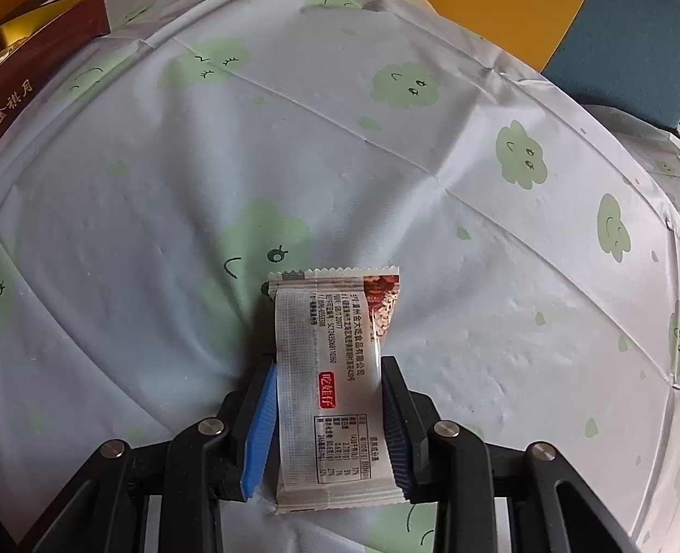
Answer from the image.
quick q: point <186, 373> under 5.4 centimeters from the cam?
no

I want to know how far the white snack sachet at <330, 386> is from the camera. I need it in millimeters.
about 109 millimeters

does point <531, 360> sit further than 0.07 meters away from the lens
yes

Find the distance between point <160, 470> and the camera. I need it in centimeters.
about 6.3 centimeters

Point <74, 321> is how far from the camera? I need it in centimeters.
about 10.7 centimeters

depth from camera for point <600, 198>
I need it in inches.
about 7.9 inches

